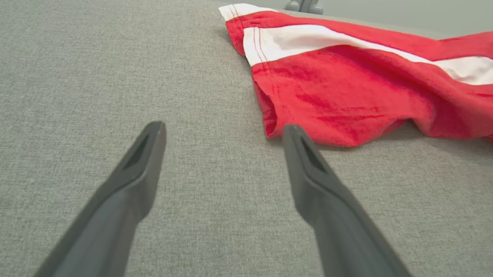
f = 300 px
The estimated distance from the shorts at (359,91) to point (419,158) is 7.7 centimetres.
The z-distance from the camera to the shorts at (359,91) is 25.7 centimetres.
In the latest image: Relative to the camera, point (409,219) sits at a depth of 22.6 centimetres.
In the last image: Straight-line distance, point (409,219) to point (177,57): 23.9 centimetres.
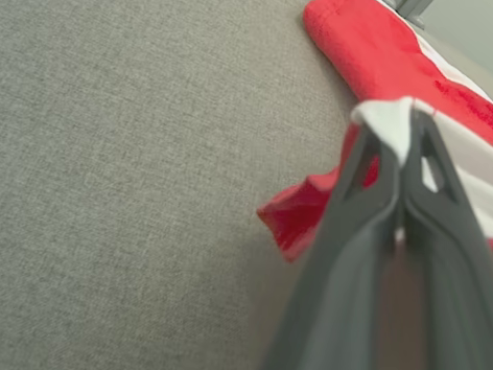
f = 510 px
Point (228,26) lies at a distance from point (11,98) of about 13.4 centimetres.
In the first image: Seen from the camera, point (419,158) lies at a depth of 26.5 centimetres.
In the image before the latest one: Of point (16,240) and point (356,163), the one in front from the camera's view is point (16,240).
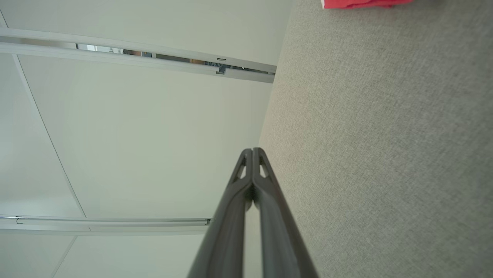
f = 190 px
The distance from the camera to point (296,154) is 29.2 centimetres.
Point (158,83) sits 79.4 centimetres from the camera.
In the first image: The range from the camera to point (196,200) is 19.5 centimetres.
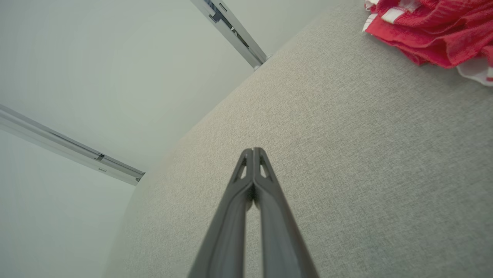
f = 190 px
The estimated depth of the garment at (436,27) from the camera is 14.9 centimetres.
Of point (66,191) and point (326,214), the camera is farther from point (66,191).
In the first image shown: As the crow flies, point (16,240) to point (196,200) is 10.7 centimetres.
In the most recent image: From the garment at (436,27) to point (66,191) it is 125.0 centimetres.
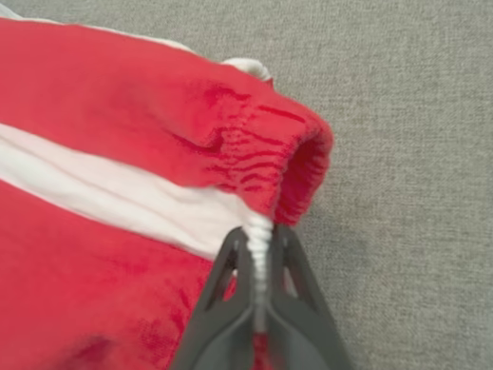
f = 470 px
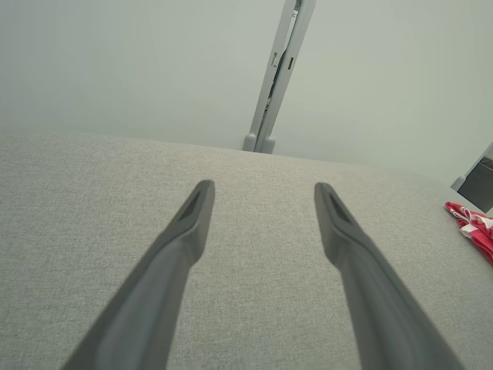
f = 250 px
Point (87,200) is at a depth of 28.0 centimetres.
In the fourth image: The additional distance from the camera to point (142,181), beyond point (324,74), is 36.9 centimetres.
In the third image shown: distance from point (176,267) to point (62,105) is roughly 97.0 centimetres
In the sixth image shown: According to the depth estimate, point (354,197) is 42.1 centimetres from the camera.
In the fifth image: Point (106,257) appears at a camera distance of 13.1 centimetres.
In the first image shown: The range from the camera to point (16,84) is 22.1 centimetres.
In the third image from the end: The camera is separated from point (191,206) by 33.3 centimetres.
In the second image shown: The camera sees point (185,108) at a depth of 27.0 centimetres.
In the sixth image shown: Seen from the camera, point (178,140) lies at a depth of 80.5 centimetres.
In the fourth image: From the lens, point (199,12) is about 68.5 centimetres away.
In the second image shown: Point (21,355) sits 19.5 centimetres from the camera.
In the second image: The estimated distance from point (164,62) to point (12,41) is 6.7 centimetres.
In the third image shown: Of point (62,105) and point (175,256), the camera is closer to point (62,105).
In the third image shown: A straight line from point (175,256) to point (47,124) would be 93.1 centimetres long.
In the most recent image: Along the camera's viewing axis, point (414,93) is 82.7 centimetres out.
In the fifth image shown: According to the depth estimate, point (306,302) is 8.2 centimetres from the camera.
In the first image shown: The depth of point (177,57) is 28.3 centimetres.
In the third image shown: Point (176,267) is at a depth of 102.1 centimetres.
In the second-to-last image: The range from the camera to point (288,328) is 7.3 centimetres.
